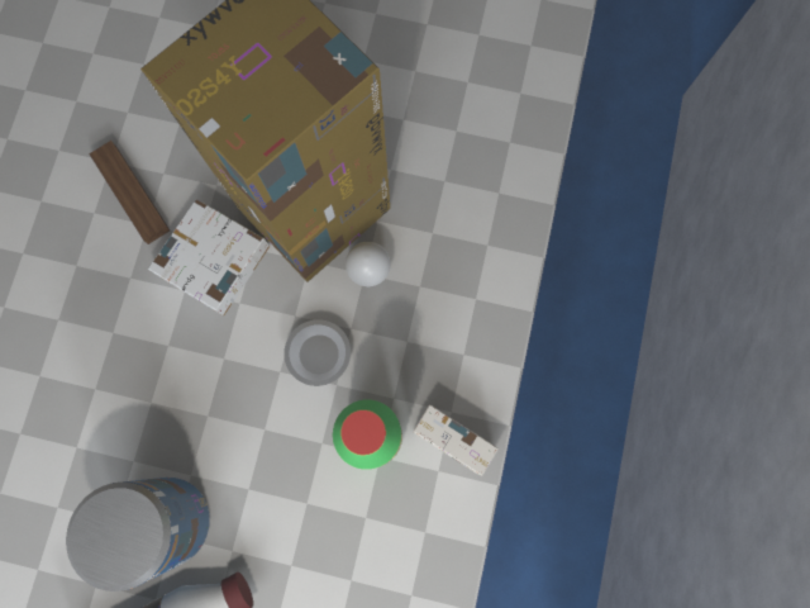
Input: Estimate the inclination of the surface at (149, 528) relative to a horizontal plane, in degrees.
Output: ~0 deg
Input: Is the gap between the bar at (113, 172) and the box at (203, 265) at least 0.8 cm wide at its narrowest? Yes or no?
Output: yes
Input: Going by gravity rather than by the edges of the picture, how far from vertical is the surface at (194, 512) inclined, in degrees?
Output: ~0 deg
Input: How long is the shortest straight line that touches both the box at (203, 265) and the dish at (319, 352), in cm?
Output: ~6.3 cm
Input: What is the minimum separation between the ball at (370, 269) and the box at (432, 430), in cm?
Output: ~11.5 cm
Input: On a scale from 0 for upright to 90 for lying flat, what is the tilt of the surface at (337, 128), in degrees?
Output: ~0 deg
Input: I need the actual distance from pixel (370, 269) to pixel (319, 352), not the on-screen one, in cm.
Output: ~8.8 cm
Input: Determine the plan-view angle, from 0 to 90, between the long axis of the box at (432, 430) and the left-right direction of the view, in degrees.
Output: ~32 deg
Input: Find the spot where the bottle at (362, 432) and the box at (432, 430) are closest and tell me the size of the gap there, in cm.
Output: ~0.9 cm
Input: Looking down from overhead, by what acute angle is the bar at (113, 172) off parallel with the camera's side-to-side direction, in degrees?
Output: ~56 deg
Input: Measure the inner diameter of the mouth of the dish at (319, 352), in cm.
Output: ~4.9 cm
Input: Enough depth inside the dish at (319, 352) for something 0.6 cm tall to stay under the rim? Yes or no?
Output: yes
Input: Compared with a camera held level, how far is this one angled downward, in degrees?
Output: ~78 deg
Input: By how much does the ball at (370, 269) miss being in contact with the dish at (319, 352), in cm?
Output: ~4.0 cm
